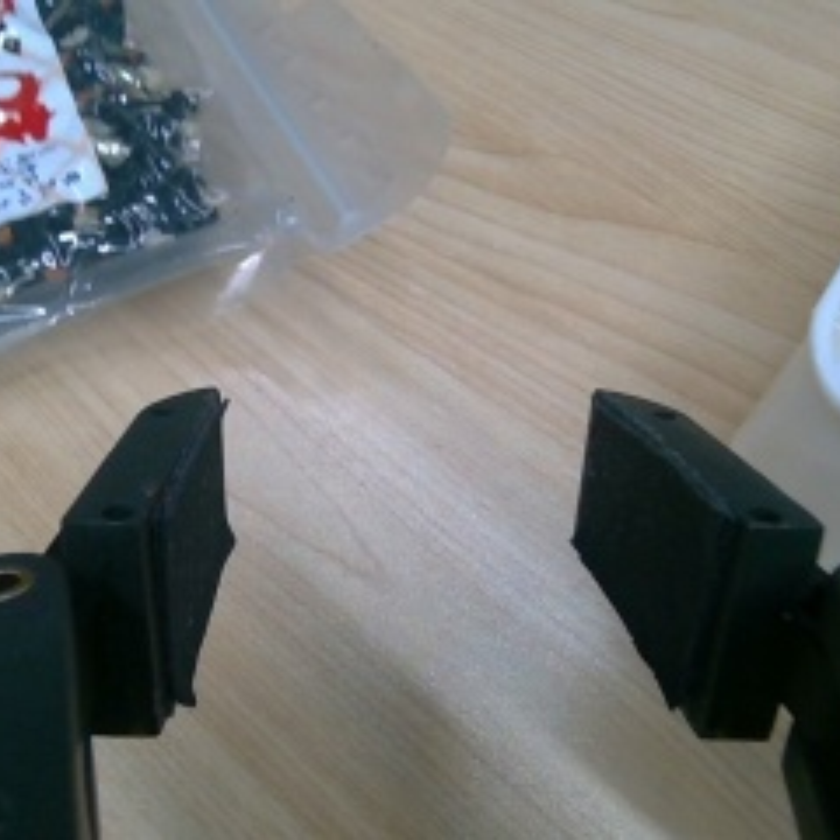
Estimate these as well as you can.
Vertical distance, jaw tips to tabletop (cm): 4
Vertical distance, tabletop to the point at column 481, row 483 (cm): 0
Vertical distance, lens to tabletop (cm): 14
